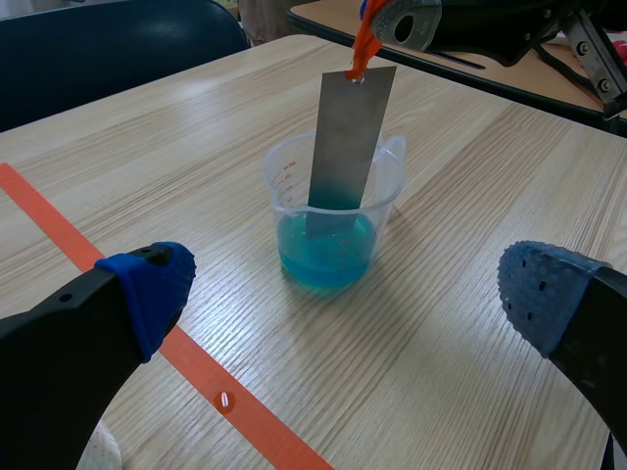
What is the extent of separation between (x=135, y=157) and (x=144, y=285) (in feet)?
1.187

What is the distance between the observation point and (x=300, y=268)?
0.278 meters

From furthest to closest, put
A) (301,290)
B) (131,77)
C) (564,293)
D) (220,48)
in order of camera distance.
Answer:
(220,48) → (131,77) → (301,290) → (564,293)

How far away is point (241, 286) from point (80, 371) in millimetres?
218

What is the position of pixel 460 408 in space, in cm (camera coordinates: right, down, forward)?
(8.7, 10.1, 23.1)

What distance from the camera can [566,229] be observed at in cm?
35.1

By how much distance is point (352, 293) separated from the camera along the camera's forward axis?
0.949ft

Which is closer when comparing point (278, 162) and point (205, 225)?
point (278, 162)

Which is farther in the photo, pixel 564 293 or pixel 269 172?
pixel 269 172

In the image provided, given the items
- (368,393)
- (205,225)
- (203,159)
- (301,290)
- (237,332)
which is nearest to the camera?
(368,393)

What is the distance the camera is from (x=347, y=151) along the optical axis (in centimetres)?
23.3

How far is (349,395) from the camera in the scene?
235 millimetres

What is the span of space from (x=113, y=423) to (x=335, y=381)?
131mm

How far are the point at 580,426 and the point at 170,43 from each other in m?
0.657

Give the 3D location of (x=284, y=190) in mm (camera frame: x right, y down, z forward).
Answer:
(-24, -40, 293)

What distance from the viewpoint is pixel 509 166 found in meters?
0.420

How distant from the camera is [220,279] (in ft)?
0.962

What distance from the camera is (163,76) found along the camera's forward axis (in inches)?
22.52

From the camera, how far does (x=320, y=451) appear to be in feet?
0.695

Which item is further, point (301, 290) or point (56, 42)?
point (56, 42)

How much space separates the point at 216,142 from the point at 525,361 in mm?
361

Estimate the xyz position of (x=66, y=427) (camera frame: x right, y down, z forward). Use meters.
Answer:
(-0.045, 0.034, 0.069)

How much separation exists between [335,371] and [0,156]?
405 mm
